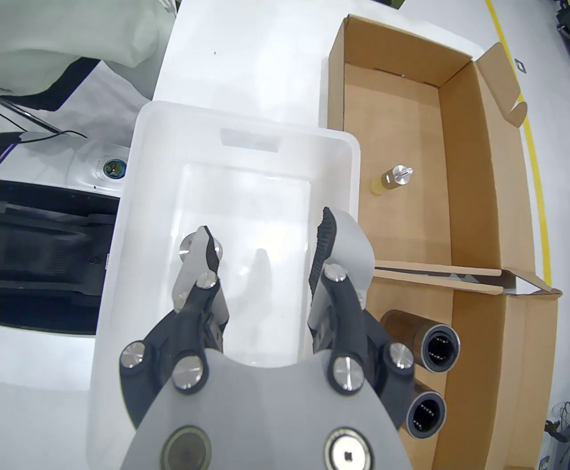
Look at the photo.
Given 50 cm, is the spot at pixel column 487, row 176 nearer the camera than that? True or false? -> True.
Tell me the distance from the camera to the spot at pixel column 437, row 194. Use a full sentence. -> The depth of the spot at pixel column 437, row 194 is 32.0 cm.
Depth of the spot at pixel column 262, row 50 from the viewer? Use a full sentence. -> The spot at pixel column 262, row 50 lies at roughly 31.0 cm from the camera.
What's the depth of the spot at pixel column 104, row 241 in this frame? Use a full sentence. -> The spot at pixel column 104, row 241 has a depth from the camera of 53.6 cm.
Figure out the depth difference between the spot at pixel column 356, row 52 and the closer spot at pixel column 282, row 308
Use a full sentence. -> The additional distance from the camera to the spot at pixel column 356, row 52, beyond the spot at pixel column 282, row 308, is 4.3 cm.
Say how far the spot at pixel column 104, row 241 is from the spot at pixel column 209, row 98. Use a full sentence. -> Taking depth into account, the spot at pixel column 104, row 241 and the spot at pixel column 209, row 98 are 48.6 cm apart.
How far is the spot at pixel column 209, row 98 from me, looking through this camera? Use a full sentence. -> The camera's distance to the spot at pixel column 209, row 98 comes out to 28.6 cm.
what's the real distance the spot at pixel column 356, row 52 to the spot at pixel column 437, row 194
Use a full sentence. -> The spot at pixel column 356, row 52 and the spot at pixel column 437, row 194 sit about 24.9 cm from each other.
